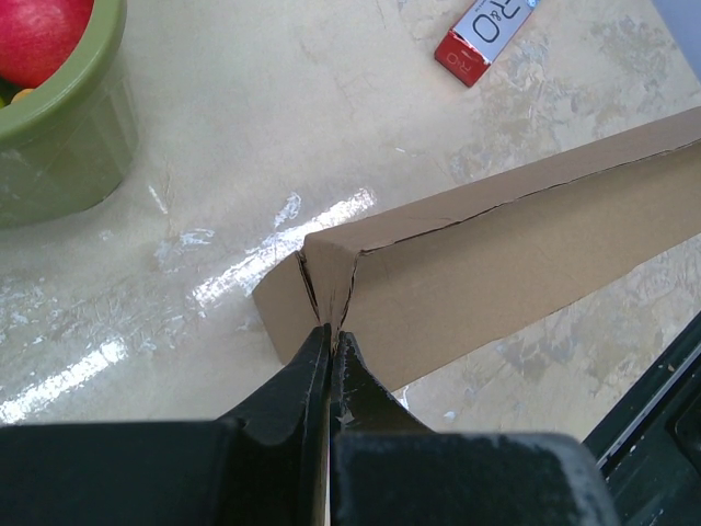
> How far is the spot at [556, 80] from me, looking through this camera, in cm?
Approx. 45.8 centimetres
> How far is the spot at [572, 344] from me, looking through this camera, in cm?
Approx. 41.4 centimetres
> How far is the spot at [670, 100] from me, looking through this camera, in cm?
Approx. 51.0 centimetres
